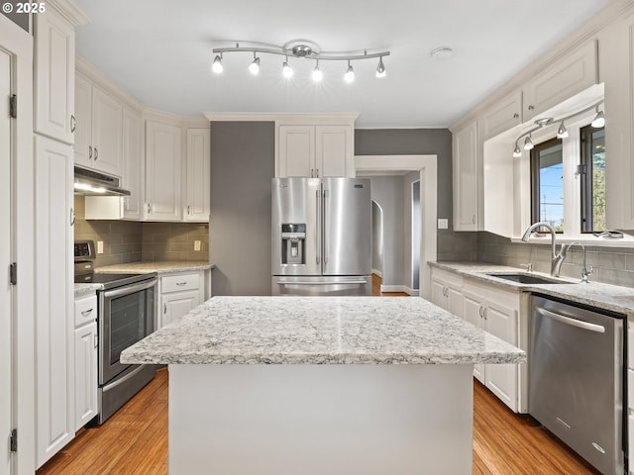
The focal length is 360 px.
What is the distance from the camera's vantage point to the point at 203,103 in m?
3.27

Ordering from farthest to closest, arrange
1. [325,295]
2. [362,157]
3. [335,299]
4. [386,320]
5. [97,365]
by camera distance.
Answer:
[362,157], [325,295], [97,365], [335,299], [386,320]

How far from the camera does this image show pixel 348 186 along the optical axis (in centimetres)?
330

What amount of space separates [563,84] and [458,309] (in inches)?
73.1

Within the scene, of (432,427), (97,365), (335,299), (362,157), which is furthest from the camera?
(362,157)

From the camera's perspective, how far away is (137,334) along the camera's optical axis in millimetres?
2736

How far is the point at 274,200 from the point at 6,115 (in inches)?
79.3

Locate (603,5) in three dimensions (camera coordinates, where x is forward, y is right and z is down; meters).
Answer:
(1.86, 1.50, -1.21)

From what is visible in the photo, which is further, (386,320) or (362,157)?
(362,157)

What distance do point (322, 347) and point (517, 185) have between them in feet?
10.1

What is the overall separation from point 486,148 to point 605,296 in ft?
5.99

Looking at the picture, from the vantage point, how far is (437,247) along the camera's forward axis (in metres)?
4.01

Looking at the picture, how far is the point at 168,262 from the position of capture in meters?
3.84

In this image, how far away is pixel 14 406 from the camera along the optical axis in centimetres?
157

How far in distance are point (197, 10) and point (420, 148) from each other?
2773 millimetres

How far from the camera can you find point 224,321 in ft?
4.19

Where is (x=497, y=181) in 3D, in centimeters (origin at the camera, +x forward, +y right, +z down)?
(335, 170, -53)

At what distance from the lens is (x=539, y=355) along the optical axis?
2191mm

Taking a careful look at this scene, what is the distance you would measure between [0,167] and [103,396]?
1.55m

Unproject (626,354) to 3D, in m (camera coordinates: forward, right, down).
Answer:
(1.64, 1.42, 0.54)

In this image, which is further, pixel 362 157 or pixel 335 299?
pixel 362 157

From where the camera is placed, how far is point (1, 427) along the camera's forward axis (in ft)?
4.95

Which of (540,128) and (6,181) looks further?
(540,128)
